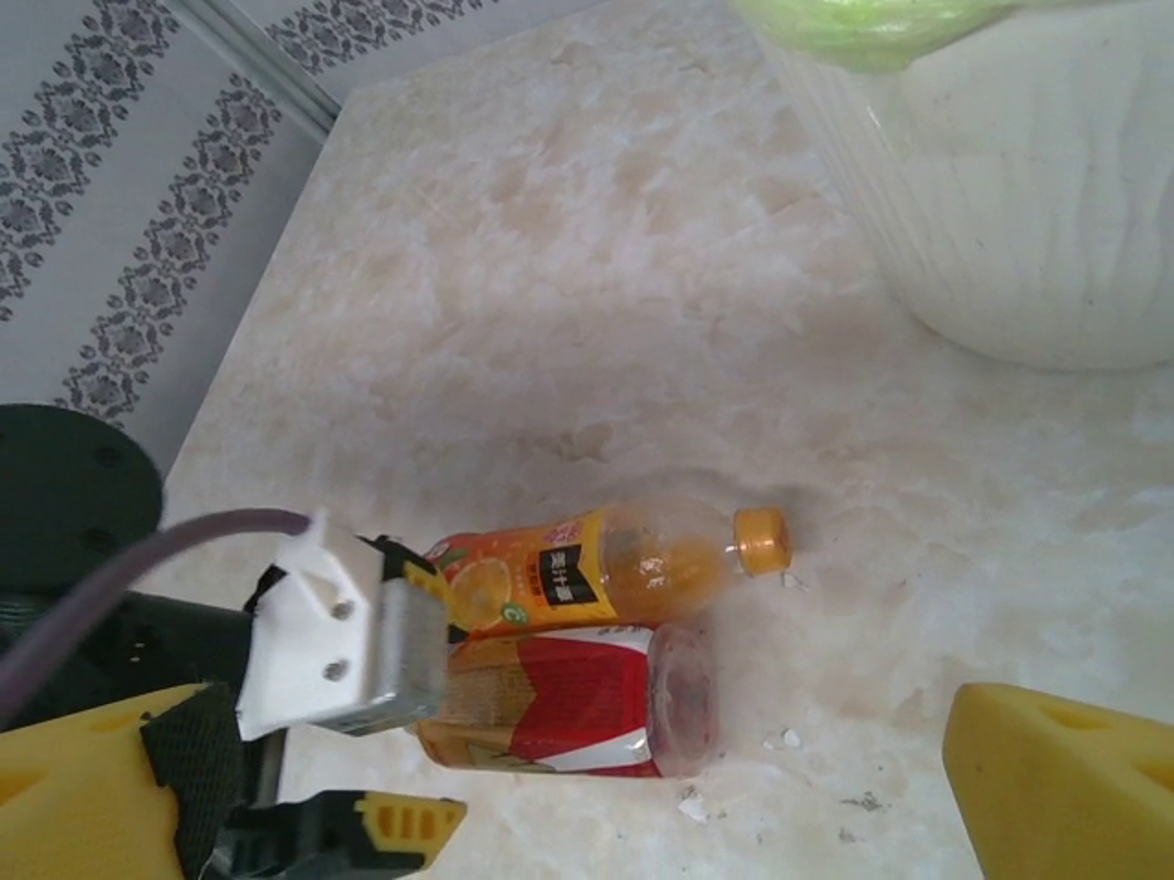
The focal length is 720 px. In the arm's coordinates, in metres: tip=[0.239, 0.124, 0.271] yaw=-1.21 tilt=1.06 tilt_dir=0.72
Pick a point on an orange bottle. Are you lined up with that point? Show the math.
Orange bottle: pixel (613, 567)
Spot straight below the gripper: (935, 800)
Gap right in the picture: about -0.112 m
Gap up in the picture: about 0.102 m
Picture right, in the arm's axes = (cos(yaw), sin(yaw)) = (cos(-1.21), sin(-1.21)) = (0.353, -0.936)
Picture up, in the arm's axes = (-sin(yaw), cos(yaw)) = (0.936, 0.353)
Move = gap right * picture right + gap up * picture up = -0.112 * (0.353, -0.936) + 0.102 * (0.936, 0.353) = (0.056, 0.141) m
Target = tip + move = (0.239, 0.124) + (0.056, 0.141) = (0.295, 0.265) m
Distance to move = sqrt(0.056^2 + 0.141^2) = 0.152 m
Lined up (within 0.02 m)? 0.152 >= 0.02, so no
